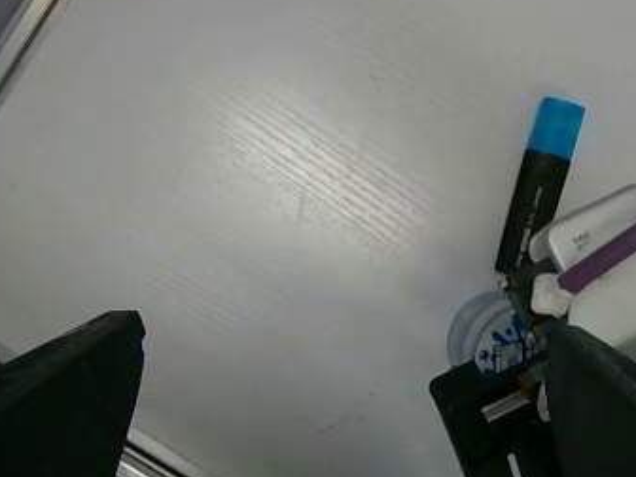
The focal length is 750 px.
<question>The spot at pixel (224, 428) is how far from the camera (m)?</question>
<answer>0.435 m.</answer>
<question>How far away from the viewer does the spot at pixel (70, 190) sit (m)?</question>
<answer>0.440 m.</answer>
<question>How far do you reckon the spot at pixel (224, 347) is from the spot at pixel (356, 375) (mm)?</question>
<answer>79 mm.</answer>
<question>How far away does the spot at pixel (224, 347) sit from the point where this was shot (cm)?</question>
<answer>43.6 cm.</answer>
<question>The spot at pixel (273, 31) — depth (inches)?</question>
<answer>17.3 in.</answer>
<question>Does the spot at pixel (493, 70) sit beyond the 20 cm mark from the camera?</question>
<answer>Yes.</answer>
